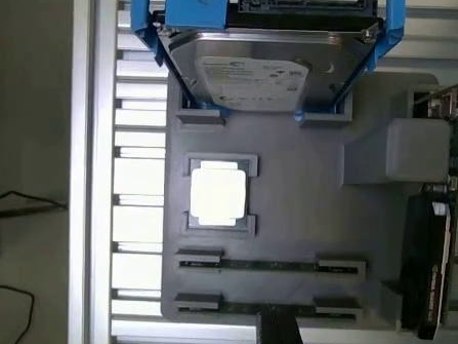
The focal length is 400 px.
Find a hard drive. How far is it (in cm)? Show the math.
Location: (262, 53)
Edges: (146, 43), (383, 55)
Size in pixels = √((383 − 146)² + (55 − 43)²) = 237 px
Actual size ≈ 11.2 cm
Depth = focal length × actual size ÷ size in pixels = 400 × 11.2 ÷ 237 = 18.9 cm
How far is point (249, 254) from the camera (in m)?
0.324
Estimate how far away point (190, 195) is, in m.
0.323
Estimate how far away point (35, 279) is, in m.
1.226
